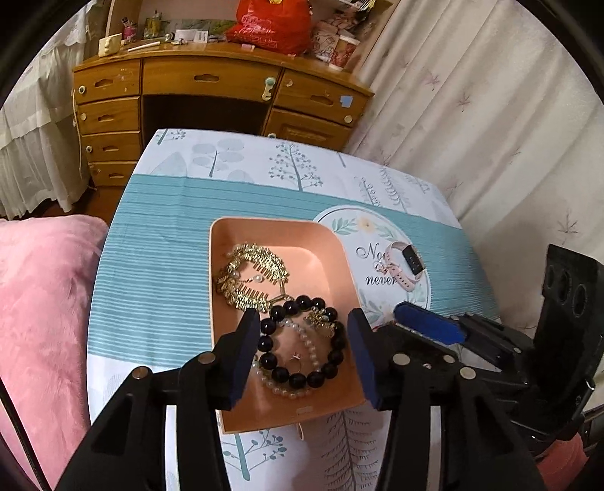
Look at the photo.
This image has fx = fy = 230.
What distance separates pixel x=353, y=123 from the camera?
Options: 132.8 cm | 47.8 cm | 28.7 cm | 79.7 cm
79.7 cm
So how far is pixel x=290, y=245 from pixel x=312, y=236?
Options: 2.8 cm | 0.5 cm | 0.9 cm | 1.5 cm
2.8 cm
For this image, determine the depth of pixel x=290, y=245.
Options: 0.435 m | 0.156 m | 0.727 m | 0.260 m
0.260 m
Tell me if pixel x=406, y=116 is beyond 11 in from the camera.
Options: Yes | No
Yes
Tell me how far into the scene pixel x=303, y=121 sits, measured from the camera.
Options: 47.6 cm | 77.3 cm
77.3 cm
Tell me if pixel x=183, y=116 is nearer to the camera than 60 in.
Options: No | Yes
Yes
